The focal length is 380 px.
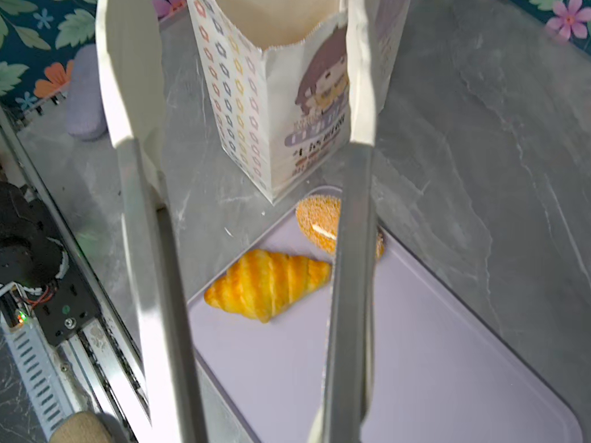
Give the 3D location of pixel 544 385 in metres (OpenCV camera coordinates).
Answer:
(0.255, 0.161, 0.417)

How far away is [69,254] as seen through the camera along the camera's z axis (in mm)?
493

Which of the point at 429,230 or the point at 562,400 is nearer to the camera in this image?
the point at 562,400

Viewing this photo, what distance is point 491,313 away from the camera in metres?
0.457

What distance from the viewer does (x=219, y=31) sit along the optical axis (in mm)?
301

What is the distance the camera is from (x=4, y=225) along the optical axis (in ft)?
1.178

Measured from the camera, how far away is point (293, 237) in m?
0.496

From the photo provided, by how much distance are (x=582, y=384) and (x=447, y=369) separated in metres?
0.136

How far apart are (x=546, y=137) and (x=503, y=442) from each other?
14.23 inches

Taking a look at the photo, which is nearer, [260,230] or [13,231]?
[13,231]

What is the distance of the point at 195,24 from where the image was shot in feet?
1.091

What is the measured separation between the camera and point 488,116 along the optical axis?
55.7 cm

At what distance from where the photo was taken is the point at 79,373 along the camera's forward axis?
1.429 feet

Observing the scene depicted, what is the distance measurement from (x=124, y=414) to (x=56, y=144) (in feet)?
1.292

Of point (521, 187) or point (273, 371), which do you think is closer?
point (273, 371)

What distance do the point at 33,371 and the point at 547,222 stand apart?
65.3 centimetres

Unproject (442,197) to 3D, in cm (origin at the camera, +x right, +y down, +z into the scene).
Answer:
(18.5, -2.7, 51.4)

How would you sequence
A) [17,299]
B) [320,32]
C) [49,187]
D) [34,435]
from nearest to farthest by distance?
[320,32] < [34,435] < [17,299] < [49,187]

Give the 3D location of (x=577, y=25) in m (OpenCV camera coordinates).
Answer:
(0.398, -0.260, 0.602)

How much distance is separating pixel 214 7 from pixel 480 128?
1.333 feet

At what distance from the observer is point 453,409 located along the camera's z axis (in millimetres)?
417

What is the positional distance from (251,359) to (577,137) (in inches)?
19.46

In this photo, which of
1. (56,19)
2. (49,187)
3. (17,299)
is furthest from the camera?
(56,19)
